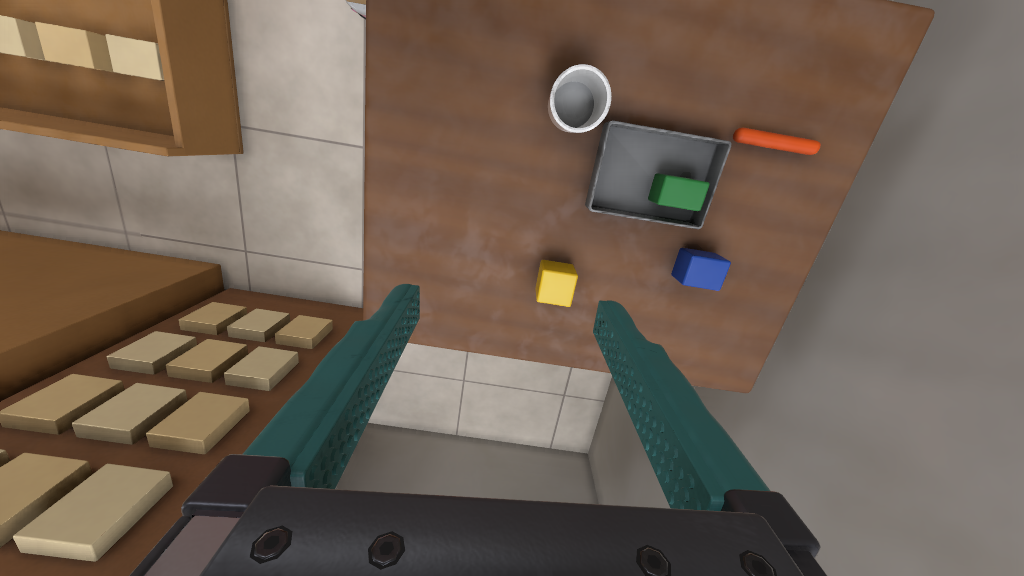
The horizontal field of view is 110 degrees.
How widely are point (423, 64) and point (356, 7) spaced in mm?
696

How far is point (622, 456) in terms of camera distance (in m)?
1.249

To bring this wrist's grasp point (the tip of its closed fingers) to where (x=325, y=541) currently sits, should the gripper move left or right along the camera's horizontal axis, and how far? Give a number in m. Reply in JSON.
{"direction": "left", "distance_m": 0.024}

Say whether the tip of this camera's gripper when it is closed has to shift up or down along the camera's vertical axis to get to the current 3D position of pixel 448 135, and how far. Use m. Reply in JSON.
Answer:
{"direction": "up", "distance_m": 0.191}

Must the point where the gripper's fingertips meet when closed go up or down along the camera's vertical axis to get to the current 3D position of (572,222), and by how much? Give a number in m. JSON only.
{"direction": "up", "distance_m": 0.094}

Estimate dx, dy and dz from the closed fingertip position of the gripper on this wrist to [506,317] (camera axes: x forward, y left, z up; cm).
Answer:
(35.3, 0.6, -3.2)

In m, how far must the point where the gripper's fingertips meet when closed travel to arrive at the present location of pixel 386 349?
0.064

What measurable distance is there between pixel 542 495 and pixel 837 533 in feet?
3.471

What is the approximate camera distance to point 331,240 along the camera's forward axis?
1291mm

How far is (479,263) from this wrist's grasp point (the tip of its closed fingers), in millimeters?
329

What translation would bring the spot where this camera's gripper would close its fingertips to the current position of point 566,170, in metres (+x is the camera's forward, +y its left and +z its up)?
(0.277, -0.068, 0.154)

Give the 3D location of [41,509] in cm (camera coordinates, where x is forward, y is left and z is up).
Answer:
(58.0, 75.0, -35.3)

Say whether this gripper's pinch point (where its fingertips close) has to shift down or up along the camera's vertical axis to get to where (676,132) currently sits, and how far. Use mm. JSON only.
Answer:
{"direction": "up", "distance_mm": 181}

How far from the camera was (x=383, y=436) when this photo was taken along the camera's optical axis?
5.029ft

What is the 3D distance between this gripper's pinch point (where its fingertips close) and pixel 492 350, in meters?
0.383

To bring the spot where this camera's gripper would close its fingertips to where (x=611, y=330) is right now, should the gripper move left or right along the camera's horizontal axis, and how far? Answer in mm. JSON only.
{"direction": "right", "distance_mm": 41}

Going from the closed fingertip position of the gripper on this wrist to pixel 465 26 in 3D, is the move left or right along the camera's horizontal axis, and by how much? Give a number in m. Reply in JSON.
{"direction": "left", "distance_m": 0.049}

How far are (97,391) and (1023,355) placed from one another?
145.8 centimetres

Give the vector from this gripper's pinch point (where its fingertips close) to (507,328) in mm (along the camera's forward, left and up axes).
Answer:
(359, 5, -49)

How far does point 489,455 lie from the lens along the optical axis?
152.9 cm
